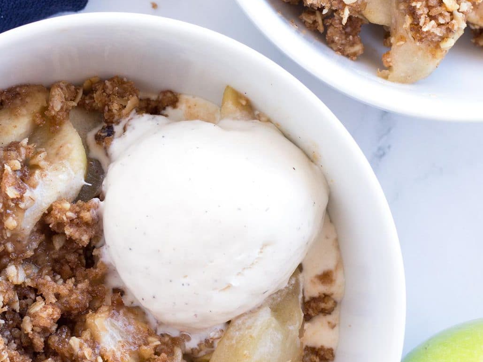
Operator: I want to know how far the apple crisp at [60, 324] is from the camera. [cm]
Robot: Approx. 35.7 centimetres
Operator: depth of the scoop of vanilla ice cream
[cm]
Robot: Approx. 35.1 centimetres
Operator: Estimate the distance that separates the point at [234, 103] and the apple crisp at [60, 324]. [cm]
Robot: Approx. 8.0 centimetres
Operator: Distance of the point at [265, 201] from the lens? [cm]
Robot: Approx. 35.2 centimetres
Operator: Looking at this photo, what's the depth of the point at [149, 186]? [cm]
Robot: Approx. 35.4 centimetres
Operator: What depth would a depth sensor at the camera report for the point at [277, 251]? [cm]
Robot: Approx. 35.5 centimetres
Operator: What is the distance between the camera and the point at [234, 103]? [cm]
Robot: Approx. 36.5 centimetres
